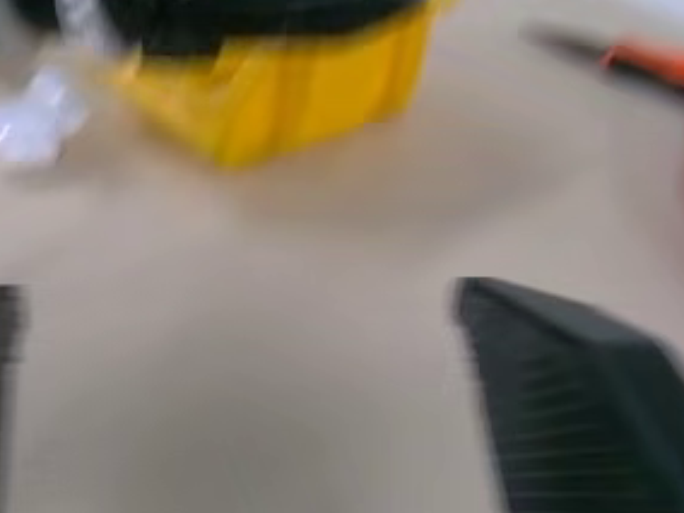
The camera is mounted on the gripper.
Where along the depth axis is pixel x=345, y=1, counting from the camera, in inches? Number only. 11.8
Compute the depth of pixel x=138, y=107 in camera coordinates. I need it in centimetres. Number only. 50.1
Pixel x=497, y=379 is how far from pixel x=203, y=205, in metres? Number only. 0.364
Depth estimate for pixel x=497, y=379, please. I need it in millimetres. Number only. 98
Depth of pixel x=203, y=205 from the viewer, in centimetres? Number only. 45.1
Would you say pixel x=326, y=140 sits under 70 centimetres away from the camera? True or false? True.
